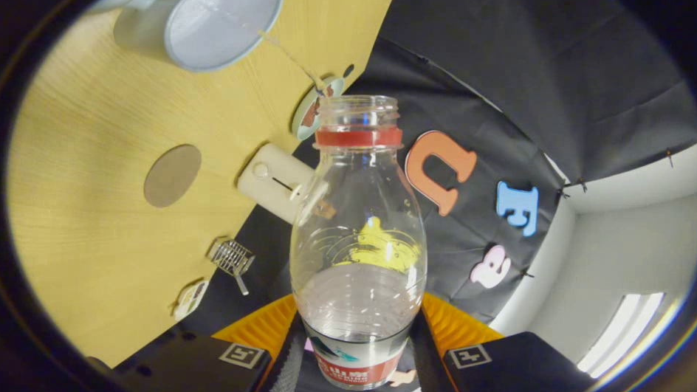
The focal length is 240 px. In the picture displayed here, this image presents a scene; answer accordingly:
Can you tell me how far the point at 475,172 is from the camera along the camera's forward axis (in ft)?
3.282

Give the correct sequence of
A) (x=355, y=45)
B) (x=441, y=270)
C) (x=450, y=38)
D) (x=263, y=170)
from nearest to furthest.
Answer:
(x=263, y=170), (x=355, y=45), (x=450, y=38), (x=441, y=270)

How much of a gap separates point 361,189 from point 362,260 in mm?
31

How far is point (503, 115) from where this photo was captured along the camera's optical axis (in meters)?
1.010

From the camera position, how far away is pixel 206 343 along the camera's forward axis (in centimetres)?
6.7

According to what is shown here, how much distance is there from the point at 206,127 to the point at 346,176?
311 mm

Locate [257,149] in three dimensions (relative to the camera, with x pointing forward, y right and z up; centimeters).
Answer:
(48.7, -19.7, 11.4)

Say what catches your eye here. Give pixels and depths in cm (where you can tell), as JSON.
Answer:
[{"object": "pale blue-grey cup", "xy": [204, 18]}, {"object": "bottle", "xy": [357, 240], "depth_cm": 8.9}, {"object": "wood-grain tabletop", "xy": [86, 144]}, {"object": "counter", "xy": [93, 218]}]

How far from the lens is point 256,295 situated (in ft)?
2.590

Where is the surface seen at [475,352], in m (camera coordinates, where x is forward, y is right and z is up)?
(0.063, 0.047, -0.067)

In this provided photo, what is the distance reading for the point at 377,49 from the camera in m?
0.884

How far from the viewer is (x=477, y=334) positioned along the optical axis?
79 mm

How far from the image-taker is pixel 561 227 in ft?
4.367

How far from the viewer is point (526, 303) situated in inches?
49.26

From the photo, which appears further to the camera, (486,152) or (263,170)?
(486,152)

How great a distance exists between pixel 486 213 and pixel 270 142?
3.272ft

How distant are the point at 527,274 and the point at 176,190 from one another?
1.715 metres

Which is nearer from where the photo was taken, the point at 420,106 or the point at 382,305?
the point at 382,305
